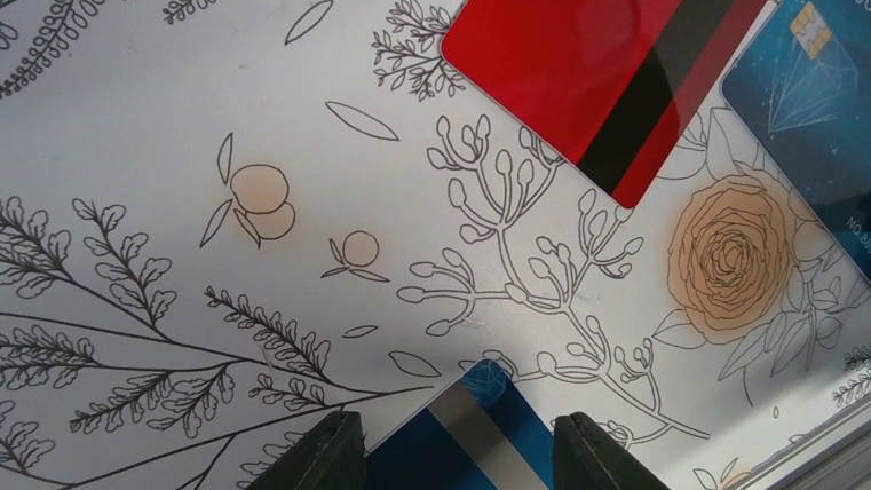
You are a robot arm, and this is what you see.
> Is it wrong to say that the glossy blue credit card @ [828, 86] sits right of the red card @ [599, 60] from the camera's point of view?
no
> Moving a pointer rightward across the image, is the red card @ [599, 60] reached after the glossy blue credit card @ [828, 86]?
no
